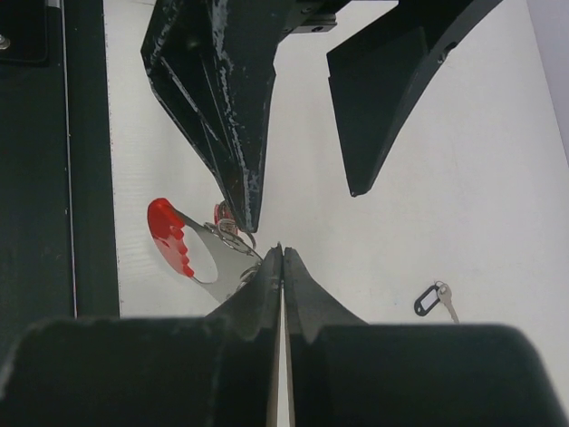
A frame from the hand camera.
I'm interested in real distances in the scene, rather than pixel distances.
Distance (point [176, 96], point [75, 308]) = 24.9 centimetres.
depth to point [112, 226] = 33.1 centimetres.
camera depth of point [146, 125] = 35.9 centimetres.
